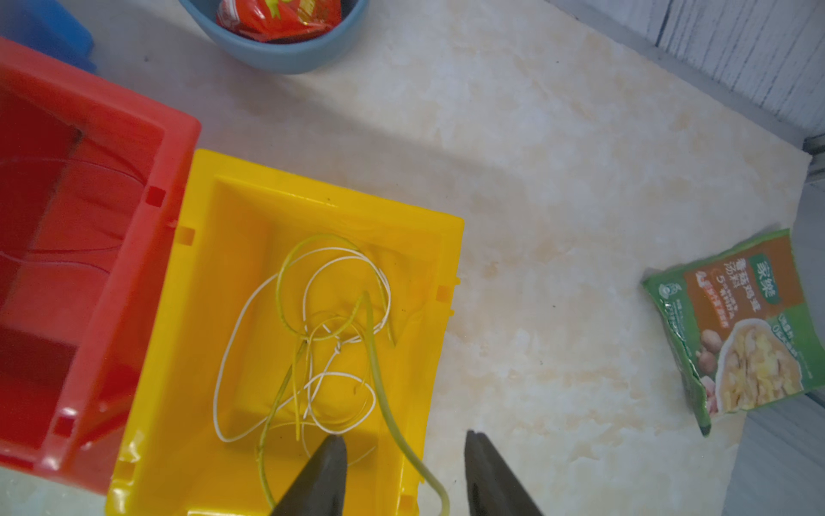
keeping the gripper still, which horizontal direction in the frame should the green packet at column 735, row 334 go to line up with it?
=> Left
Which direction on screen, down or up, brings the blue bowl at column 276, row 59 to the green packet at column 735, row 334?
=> Down
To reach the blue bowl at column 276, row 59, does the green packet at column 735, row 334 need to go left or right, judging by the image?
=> Left
